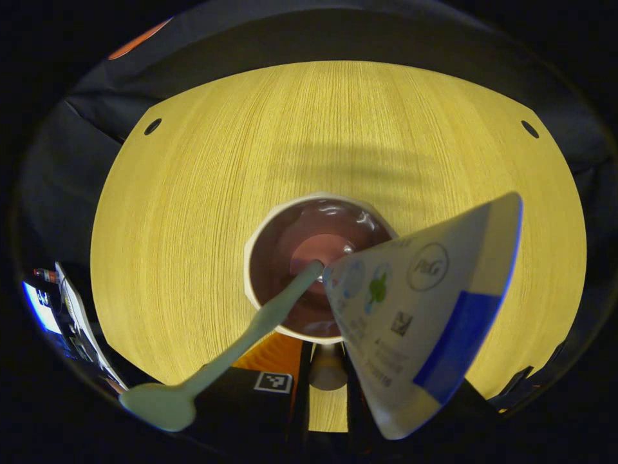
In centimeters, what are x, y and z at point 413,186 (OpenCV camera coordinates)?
(14.6, -7.4, 25.7)

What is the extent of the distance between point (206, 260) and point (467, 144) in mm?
487

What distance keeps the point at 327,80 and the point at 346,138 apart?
185 mm

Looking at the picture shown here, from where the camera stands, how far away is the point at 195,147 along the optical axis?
1.013 ft

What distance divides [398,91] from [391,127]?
0.127 metres

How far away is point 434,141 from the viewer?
0.868ft

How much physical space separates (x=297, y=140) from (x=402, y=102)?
22.2 centimetres

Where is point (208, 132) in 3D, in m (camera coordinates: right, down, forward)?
(-0.192, -0.208, 0.308)

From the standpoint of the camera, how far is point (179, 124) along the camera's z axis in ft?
1.078

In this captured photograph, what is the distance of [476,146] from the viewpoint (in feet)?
0.838

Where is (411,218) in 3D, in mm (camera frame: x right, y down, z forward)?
(135, -21, 248)

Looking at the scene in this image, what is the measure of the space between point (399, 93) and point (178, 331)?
0.628 metres

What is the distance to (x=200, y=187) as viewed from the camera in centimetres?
29.2

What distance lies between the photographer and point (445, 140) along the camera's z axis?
0.263m

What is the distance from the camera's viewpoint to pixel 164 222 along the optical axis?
28.6cm

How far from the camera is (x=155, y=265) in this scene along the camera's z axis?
27.6cm

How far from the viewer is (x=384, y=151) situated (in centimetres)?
26.9

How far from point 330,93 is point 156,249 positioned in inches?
17.12
